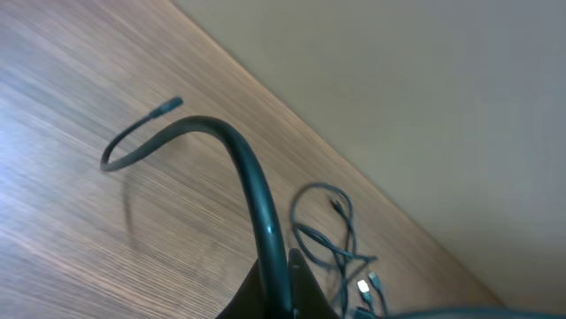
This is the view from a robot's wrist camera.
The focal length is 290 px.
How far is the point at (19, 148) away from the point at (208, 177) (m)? around 0.197 m
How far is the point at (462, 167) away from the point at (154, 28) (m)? around 0.567 m
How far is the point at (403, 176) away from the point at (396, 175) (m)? around 0.014 m
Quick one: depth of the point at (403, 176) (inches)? around 23.2 in
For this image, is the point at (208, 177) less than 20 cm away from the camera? nope
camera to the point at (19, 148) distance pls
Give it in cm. around 27.8 cm
